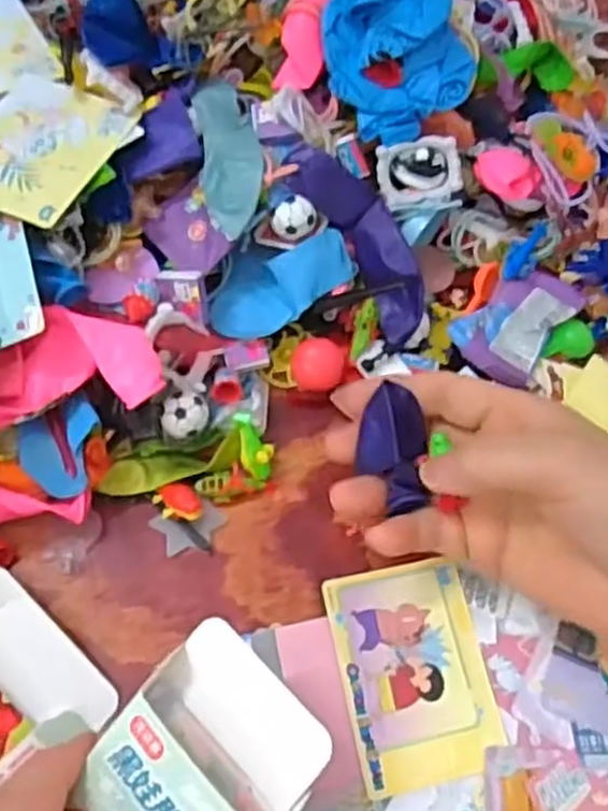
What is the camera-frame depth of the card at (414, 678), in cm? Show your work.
Edge pixels: (392, 566), (444, 784)
Real span across the view ≈ 9.5 cm
Span in pixels = √((444 − 392)² + (784 − 566)²) = 224 px
Focal length ≈ 800 px
Depth = focal length × real span / span in pixels = 800 × 9.5 / 224 = 33.9 cm
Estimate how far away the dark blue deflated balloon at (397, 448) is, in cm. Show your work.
Edge pixels: (388, 381), (393, 517)
Real span across the view ≈ 5.7 cm
Span in pixels = √((393 − 388)² + (517 − 381)²) = 136 px
Depth = focal length × real span / span in pixels = 800 × 5.7 / 136 = 33.5 cm
